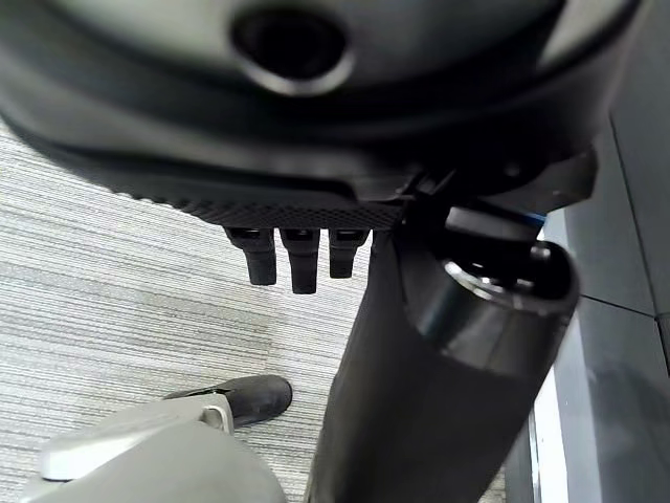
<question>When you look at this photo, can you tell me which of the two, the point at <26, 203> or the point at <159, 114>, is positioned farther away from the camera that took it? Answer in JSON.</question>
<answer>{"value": "point at <26, 203>"}</answer>
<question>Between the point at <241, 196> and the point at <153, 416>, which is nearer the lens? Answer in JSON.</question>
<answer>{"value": "point at <241, 196>"}</answer>
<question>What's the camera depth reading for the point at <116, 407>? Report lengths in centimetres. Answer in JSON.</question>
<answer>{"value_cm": 46.2}</answer>
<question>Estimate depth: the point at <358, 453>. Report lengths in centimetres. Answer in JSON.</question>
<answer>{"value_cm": 9.7}</answer>
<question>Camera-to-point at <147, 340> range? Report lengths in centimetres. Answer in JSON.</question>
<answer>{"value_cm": 49.4}</answer>
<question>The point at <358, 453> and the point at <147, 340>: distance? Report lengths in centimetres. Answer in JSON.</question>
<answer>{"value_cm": 51.2}</answer>
